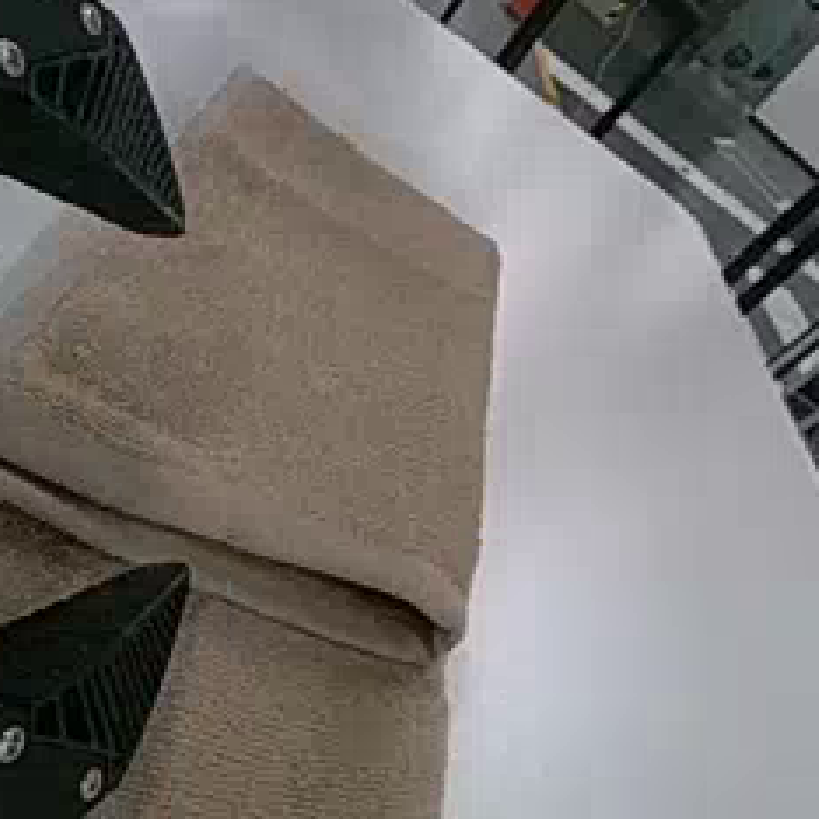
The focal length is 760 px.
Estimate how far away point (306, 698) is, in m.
0.209
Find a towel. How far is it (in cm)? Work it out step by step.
Location: (211, 411)
Edges: (2, 319), (463, 631)
Size in pixels = √((463 - 2)² + (631 - 319)²) = 557 px
True size ≈ 16.6 cm
Distance from the camera = focal length × true size / size in pixels = 760 × 16.6 / 557 = 22.6 cm
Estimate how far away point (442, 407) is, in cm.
31.6
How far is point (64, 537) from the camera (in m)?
0.199
